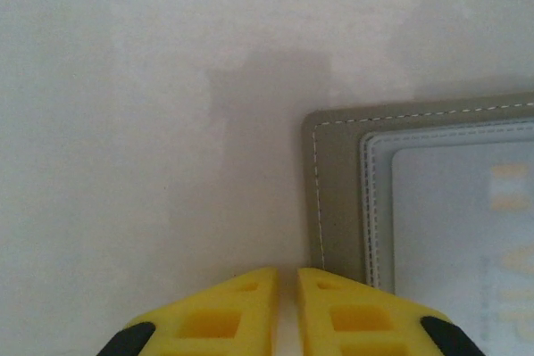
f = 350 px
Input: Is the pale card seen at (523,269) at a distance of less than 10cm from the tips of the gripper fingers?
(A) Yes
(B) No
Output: (A) Yes
